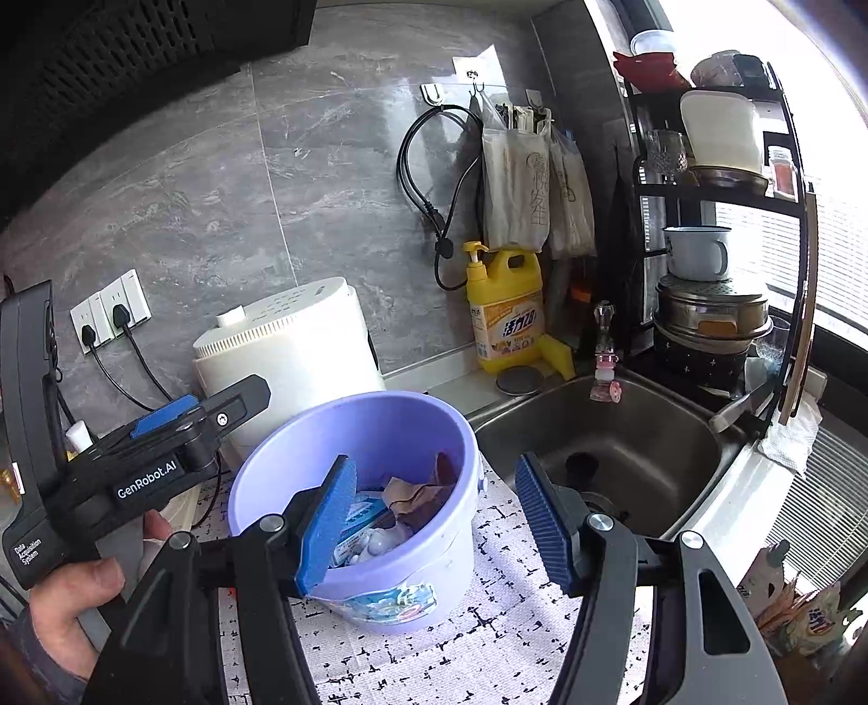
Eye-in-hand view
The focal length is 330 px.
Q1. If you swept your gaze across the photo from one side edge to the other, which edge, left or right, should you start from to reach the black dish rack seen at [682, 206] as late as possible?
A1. Left

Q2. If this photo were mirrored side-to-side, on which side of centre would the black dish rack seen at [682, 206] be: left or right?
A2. Left

